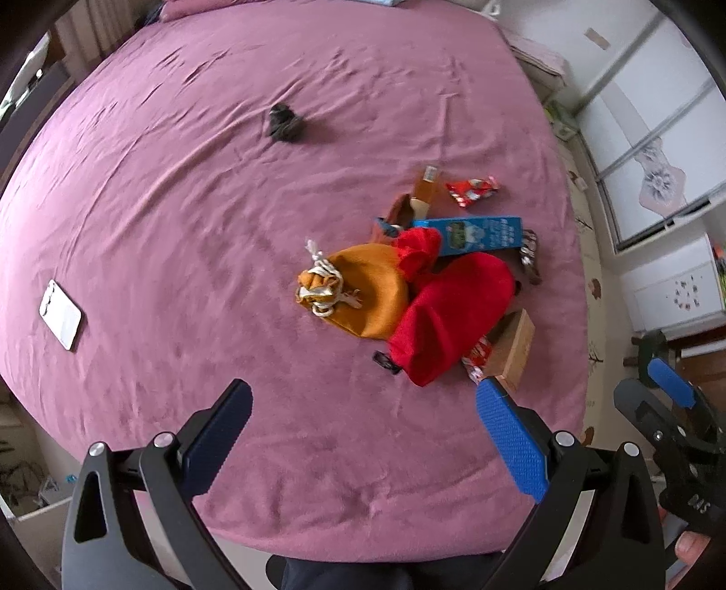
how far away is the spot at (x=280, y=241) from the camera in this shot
35.1 cm
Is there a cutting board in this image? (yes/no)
no
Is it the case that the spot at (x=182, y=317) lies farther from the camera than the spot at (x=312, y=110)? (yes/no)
no
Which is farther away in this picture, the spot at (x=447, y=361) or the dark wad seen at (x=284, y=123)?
the dark wad seen at (x=284, y=123)
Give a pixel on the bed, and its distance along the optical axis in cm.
(x=182, y=190), 34.3 cm
